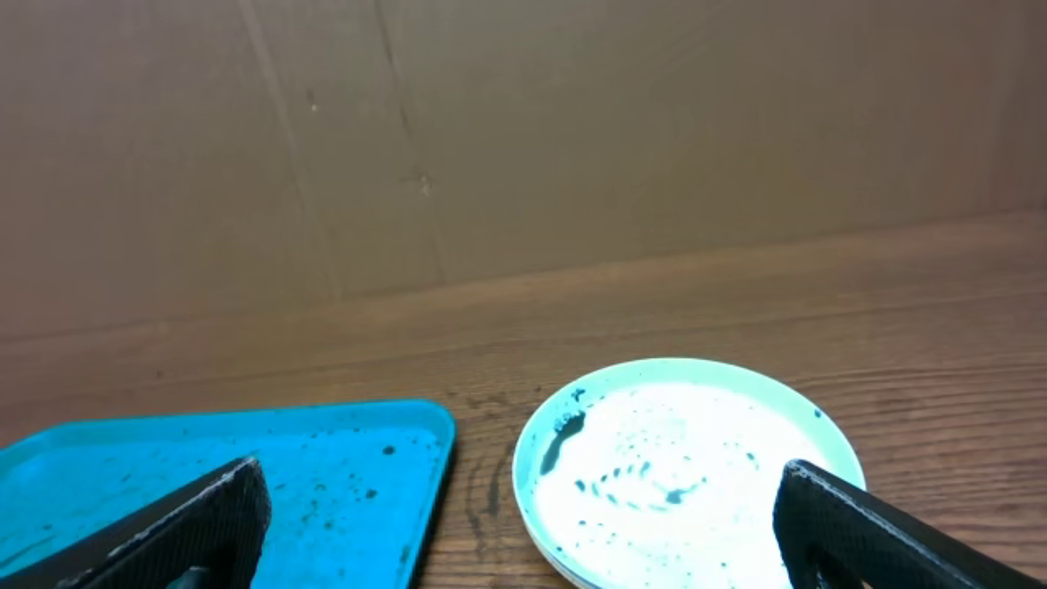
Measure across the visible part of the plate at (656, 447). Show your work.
True size ≈ 18.1 cm
Edges: (512, 473), (861, 473)
Size in the image = 861 - 512 = 349 px
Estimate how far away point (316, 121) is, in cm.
58.3
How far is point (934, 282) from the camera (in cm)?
46.3
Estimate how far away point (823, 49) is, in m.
0.511
